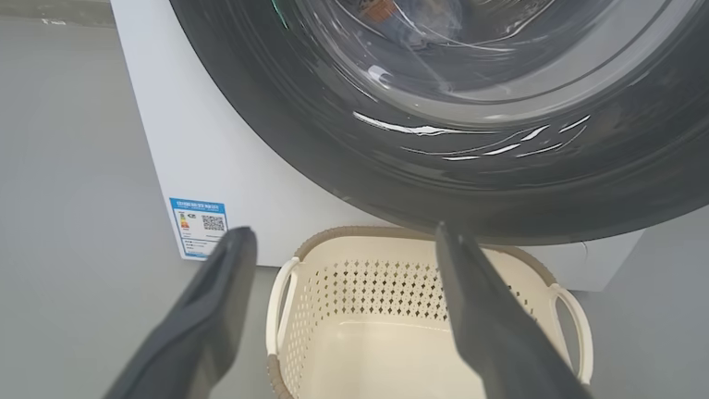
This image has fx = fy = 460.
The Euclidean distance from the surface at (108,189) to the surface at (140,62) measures 38.1 cm.
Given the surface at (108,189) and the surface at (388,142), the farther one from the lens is the surface at (108,189).
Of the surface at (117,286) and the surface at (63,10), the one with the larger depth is the surface at (63,10).
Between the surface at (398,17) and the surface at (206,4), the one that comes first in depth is the surface at (206,4).
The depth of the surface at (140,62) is 41.6 cm.
